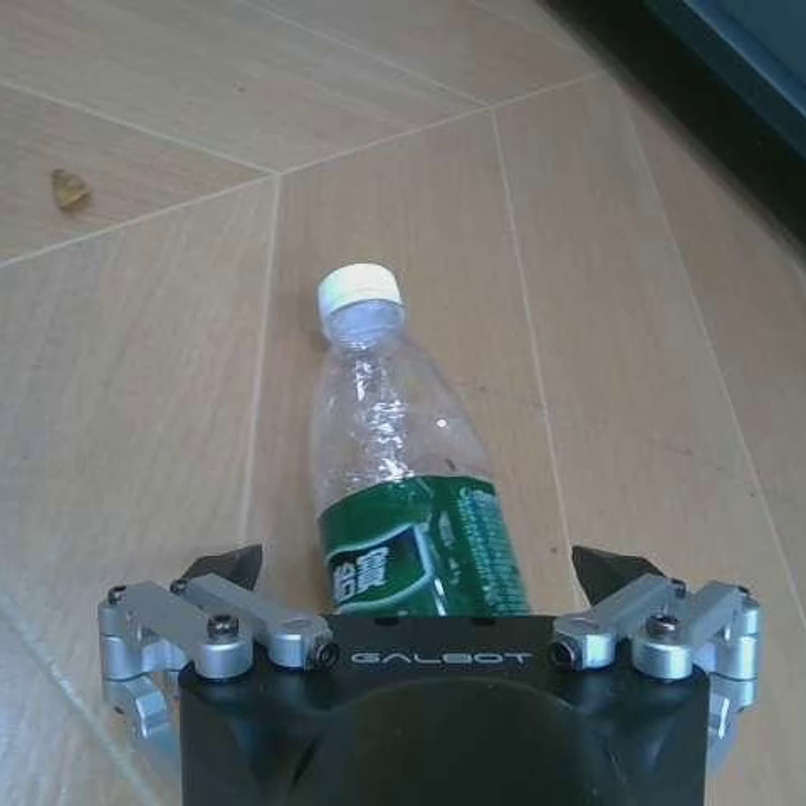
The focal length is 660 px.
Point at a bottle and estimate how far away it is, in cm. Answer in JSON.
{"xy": [415, 538], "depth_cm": 19.0}
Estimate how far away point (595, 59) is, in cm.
56.5
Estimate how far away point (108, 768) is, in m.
0.181
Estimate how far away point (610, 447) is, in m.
0.330
